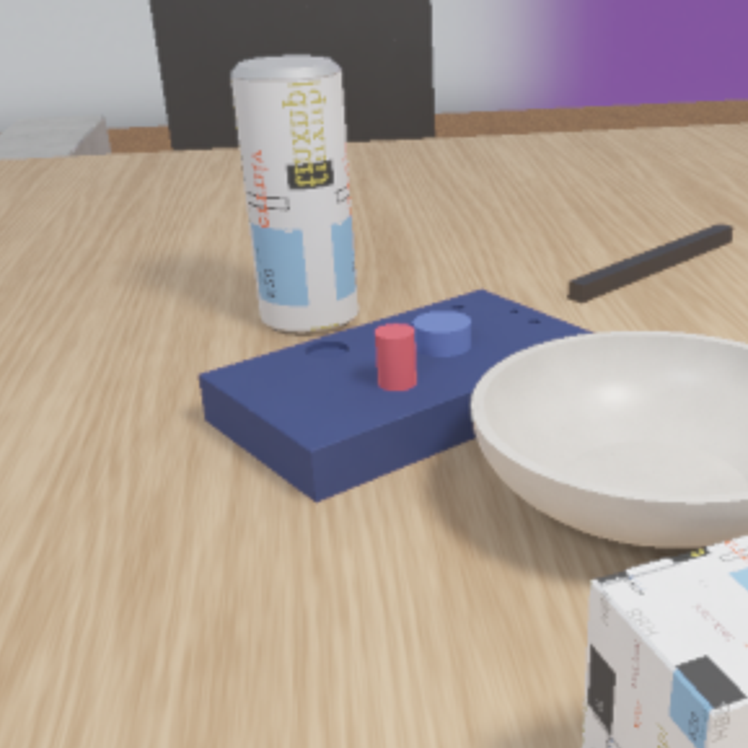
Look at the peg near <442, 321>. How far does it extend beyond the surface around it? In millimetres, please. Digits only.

12

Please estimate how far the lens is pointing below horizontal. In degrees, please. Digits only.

24

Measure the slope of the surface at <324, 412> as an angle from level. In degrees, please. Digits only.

0

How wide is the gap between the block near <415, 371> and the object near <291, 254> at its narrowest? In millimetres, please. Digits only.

46

